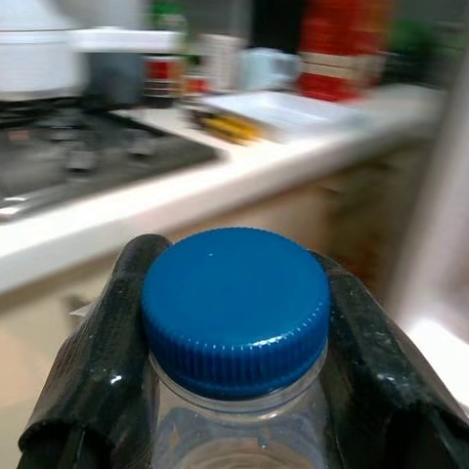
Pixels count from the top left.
[INFO] the blue cap grasp width: 1.2in.
